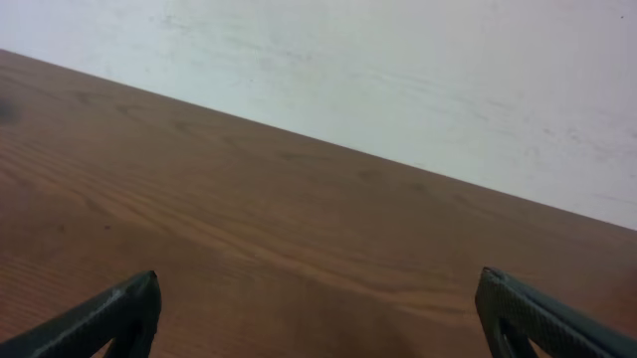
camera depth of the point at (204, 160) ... 0.468 m
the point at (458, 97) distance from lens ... 0.525 m
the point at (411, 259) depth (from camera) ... 0.379 m
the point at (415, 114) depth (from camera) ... 0.553 m
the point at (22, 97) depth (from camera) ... 0.514 m
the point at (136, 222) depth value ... 0.338 m
